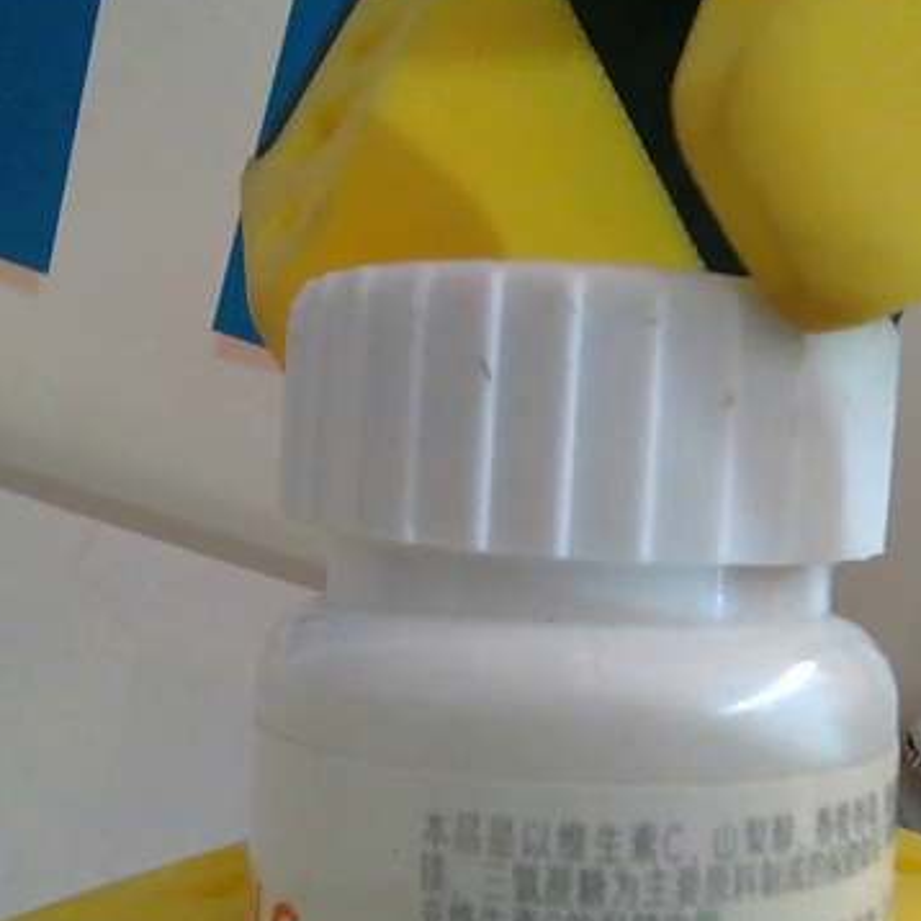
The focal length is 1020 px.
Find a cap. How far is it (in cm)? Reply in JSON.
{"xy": [536, 410], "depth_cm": 5.2}
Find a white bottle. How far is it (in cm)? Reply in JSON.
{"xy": [574, 809], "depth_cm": 5.0}
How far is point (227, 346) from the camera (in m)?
0.660
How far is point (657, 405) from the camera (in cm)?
5.2
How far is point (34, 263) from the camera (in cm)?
64.8
